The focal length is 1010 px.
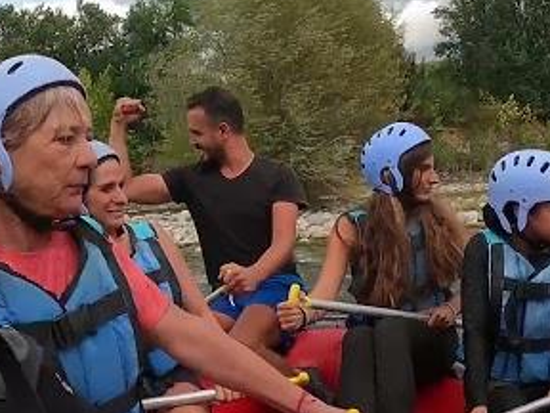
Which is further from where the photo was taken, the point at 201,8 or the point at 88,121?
the point at 201,8

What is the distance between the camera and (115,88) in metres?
20.2

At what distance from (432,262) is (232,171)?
3.37 feet

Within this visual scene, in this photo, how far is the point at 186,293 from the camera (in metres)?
3.34

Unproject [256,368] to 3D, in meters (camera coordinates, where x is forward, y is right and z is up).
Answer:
(1.93, -0.03, -0.31)

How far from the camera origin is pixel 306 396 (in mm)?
1989

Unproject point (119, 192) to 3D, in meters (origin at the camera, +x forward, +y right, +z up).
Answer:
(3.14, -0.48, 0.04)

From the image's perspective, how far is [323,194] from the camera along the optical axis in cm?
1444

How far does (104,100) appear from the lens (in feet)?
55.8

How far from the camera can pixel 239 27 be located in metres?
16.6

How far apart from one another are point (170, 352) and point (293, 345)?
2036 mm

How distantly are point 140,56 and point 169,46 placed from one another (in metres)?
2.30

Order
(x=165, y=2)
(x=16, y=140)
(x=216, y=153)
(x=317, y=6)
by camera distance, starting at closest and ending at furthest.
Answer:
(x=16, y=140) < (x=216, y=153) < (x=317, y=6) < (x=165, y=2)

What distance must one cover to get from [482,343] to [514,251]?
1.03 feet

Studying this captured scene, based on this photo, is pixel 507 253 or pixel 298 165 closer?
pixel 507 253

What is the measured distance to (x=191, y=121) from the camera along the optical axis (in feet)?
14.1

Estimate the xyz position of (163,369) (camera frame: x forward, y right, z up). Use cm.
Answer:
(313, -35, -51)

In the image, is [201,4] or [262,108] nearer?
[262,108]

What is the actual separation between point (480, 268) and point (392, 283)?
1.83ft

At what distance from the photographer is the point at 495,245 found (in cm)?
324

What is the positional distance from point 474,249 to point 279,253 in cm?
110

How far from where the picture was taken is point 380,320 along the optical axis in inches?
137

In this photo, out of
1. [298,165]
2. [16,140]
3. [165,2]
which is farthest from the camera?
[165,2]
